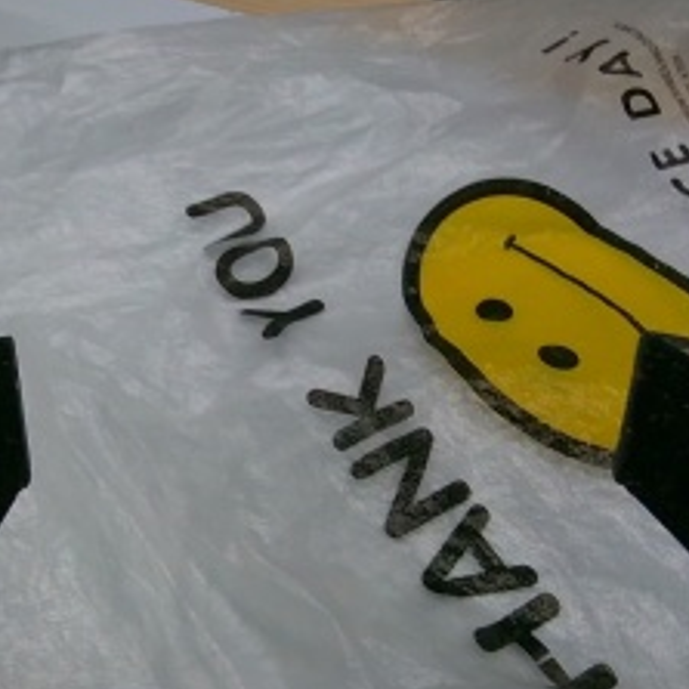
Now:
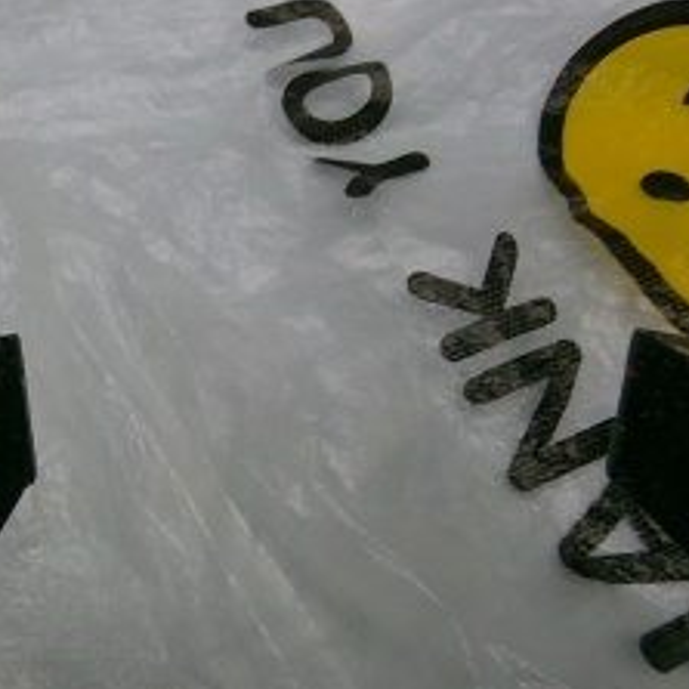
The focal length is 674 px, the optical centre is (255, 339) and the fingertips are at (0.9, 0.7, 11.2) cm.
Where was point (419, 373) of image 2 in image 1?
[317, 460]
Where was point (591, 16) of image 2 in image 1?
[429, 195]
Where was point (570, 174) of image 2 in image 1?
[425, 307]
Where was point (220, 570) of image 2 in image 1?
[185, 608]
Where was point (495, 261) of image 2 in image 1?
[368, 376]
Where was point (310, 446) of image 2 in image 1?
[240, 516]
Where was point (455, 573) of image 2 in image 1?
[348, 597]
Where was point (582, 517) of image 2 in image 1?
[438, 552]
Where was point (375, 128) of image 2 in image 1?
[283, 285]
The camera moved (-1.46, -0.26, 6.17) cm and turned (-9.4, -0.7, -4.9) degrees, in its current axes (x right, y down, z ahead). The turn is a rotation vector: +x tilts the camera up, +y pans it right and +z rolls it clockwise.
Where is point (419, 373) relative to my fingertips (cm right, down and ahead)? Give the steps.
Match in image 1: (317, 460)
Lens distortion: small
With the camera's turn undone = (317, 460) rotated by (9.4, 0.7, 4.9) degrees = (319, 353)
Parallax in x = 319 − 419 = -100 px
Pixels from centre = 319 − 255 = 64 px
Depth = (focal length × move right − pixels from centre × move ahead) / parallax = (674 × (-1.46) − 64 × 6.17) / (-100) = (-984.04 − 394.88) / (-100) = -1378.92 / (-100) = 13.8 cm
Right of the camera = (x − centre x) × depth / focal length = (419 − 255) × 13.8 / 674 = 3.4 cm
Down from the camera = (y − centre y) × depth / focal length = (373 − 339) × 13.8 / 674 = 0.7 cm
Offset = (right, down, depth) − fingertips = (3.4, 0.7, 13.8) − (0.9, 0.7, 11.2) = (2.5, 0.0, 2.6) cm
If I closed now, would that point be between the fingertips? no
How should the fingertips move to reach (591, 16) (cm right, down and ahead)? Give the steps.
Match in image 1: (429, 195)
Lens distortion: small
With the camera's turn undone = (429, 195) rotated by (9.4, 0.7, 4.9) degrees = (464, 90)
Parallax in x = 464 − 591 = -127 px
Pixels from centre = 464 − 255 = 209 px
Depth = (focal length × move right − pixels from centre × move ahead) / parallax = (674 × (-1.46) − 209 × 6.17) / (-127) = (-984.04 − 1289.53) / (-127) = -2273.57 / (-127) = 17.9 cm
Right of the camera = (x − centre x) × depth / focal length = (591 − 255) × 17.9 / 674 = 8.9 cm
Down from the camera = (y − centre y) × depth / focal length = (16 − 339) × 17.9 / 674 = -8.6 cm
Offset = (right, down, depth) − fingertips = (8.9, -8.6, 17.9) − (0.9, 0.7, 11.2) = (8.0, -9.3, 6.7) cm
If I closed now, would that point be between the fingertips? no
